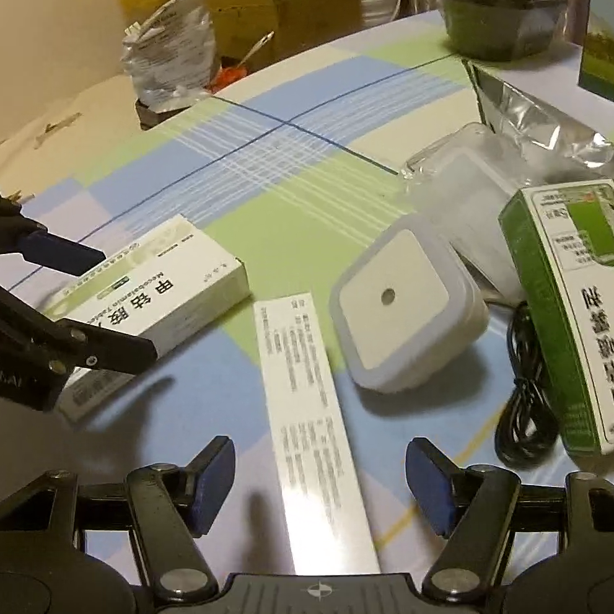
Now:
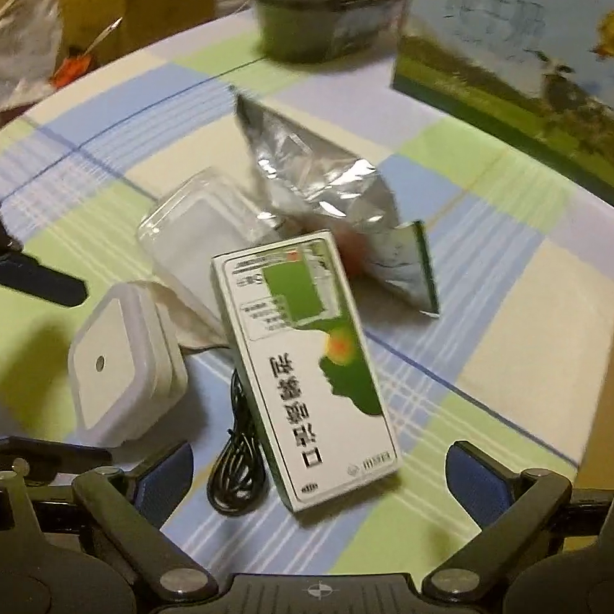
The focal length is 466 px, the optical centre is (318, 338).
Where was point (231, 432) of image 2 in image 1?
[518, 380]
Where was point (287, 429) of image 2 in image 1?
[599, 364]
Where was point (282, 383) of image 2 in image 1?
[593, 316]
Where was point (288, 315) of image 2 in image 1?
[592, 250]
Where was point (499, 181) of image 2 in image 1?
out of view
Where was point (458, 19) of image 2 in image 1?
out of view
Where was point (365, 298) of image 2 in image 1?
hidden
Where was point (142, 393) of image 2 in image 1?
[457, 319]
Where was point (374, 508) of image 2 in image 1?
out of view
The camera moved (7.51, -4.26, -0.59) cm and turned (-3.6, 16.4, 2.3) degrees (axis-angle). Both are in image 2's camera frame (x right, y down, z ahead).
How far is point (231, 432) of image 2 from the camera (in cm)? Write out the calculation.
In image 1: (518, 380)
Lens distortion: too large to triangulate
Depth ≈ 22.8 cm
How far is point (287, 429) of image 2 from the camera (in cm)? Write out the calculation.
In image 1: (599, 364)
Lens distortion: too large to triangulate
Depth ≈ 19.3 cm
